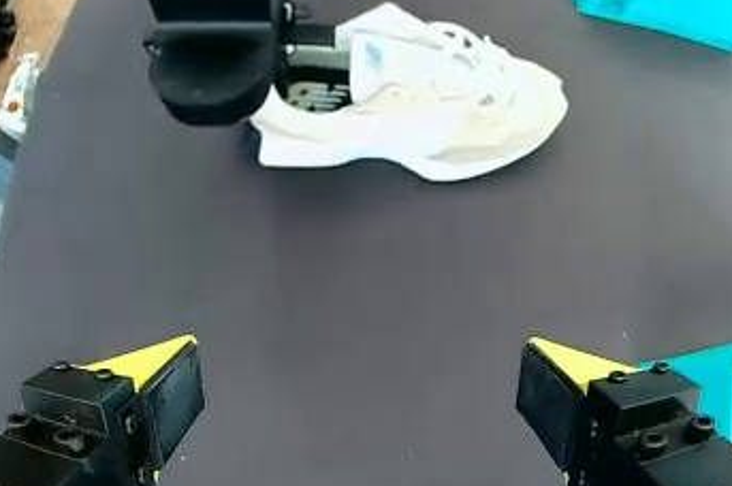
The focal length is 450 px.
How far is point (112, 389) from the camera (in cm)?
6.9
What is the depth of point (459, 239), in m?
0.383
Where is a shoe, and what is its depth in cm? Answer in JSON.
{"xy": [419, 96], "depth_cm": 33.1}
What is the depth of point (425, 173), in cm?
38.7
